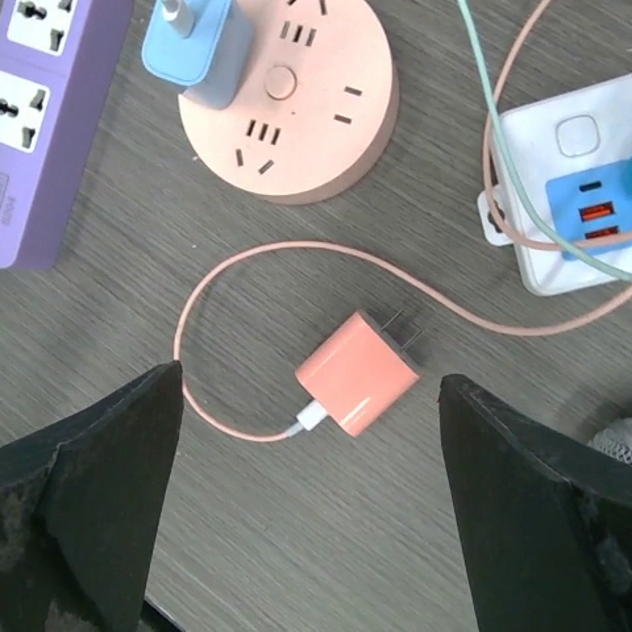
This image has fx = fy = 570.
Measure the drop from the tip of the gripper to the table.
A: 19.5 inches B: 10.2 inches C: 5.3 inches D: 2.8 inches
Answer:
C
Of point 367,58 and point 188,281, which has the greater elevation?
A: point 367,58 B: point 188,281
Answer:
A
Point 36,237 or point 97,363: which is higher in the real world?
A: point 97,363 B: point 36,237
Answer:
B
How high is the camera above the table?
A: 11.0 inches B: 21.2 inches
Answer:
A
